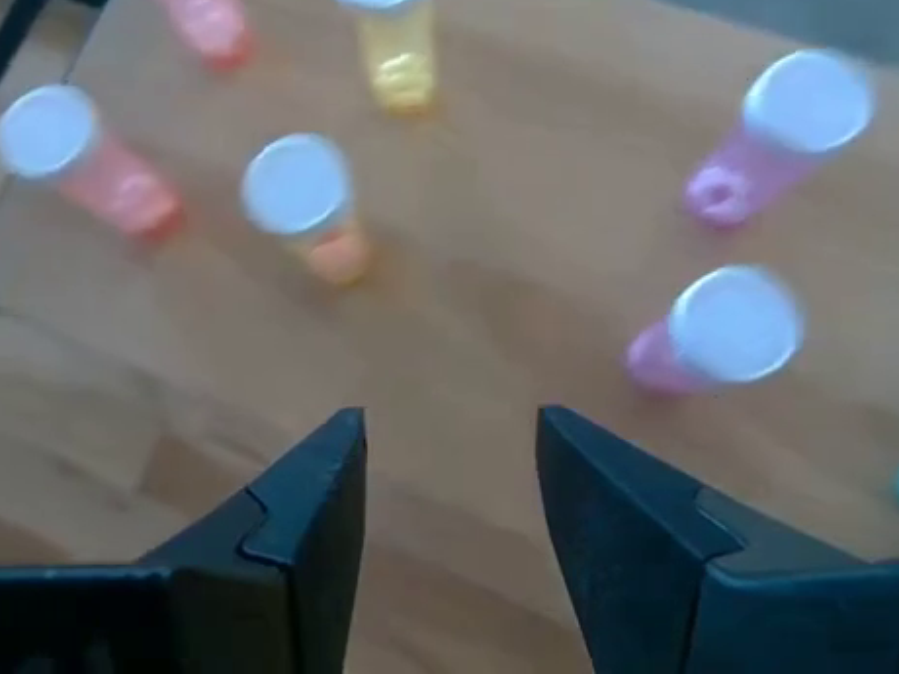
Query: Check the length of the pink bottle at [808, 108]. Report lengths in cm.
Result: 6.3 cm
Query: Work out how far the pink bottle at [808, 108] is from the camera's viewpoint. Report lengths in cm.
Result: 15.4 cm
